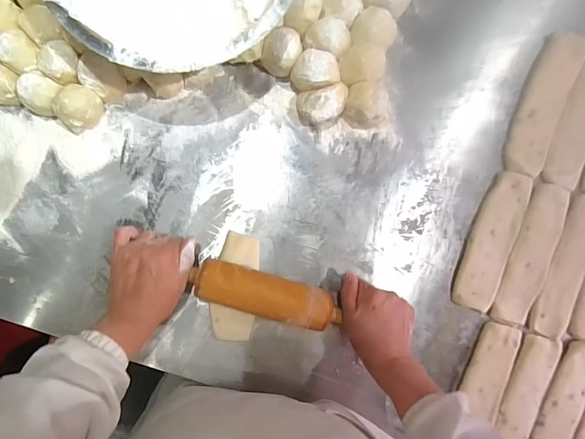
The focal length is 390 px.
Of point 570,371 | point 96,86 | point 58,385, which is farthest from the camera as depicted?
point 570,371

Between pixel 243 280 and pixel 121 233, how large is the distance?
6.36 inches

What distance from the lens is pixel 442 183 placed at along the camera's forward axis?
55.7 centimetres

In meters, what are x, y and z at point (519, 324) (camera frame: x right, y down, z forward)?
(0.306, 0.144, 0.556)

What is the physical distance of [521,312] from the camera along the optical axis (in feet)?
1.832

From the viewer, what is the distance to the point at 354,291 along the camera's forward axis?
1.602 ft

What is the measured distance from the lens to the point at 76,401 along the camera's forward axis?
0.327 metres

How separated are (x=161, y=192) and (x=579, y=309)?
0.586m

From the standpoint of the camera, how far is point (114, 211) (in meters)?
0.504

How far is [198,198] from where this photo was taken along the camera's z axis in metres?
0.522

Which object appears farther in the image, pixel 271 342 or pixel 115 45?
pixel 271 342

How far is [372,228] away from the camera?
547mm

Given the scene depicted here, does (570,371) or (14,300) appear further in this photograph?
(570,371)

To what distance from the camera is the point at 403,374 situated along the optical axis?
17.70 inches

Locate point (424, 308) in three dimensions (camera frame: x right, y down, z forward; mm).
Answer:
(179, 123, 552)

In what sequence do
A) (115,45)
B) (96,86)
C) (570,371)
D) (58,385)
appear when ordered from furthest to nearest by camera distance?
1. (570,371)
2. (96,86)
3. (115,45)
4. (58,385)

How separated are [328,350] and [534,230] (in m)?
0.320

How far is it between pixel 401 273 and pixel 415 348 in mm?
106

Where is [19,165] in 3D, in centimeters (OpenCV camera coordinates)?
(-35.7, -7.0, 49.2)

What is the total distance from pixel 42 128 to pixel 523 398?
741 mm

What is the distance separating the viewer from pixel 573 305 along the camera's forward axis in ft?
1.848

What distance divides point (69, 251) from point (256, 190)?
0.863 feet

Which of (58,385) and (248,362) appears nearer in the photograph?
(58,385)
